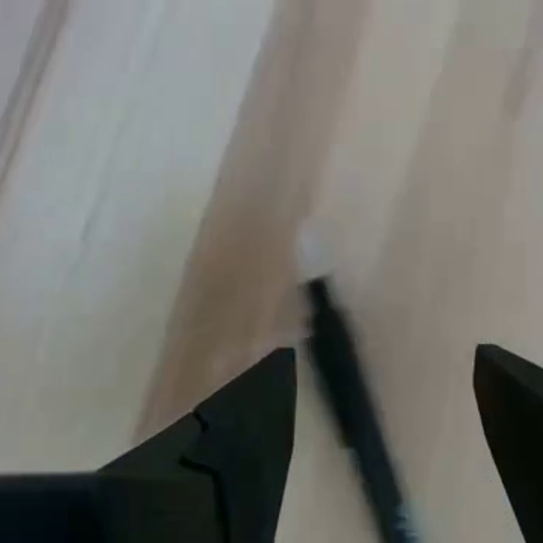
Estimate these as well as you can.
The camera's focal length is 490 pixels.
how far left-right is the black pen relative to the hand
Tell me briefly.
0.9 centimeters to the left, more or less.
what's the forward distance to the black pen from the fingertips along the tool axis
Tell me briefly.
Something like 1.4 centimeters.
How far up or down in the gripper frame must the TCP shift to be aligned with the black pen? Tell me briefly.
Jog 1.3 centimeters down.
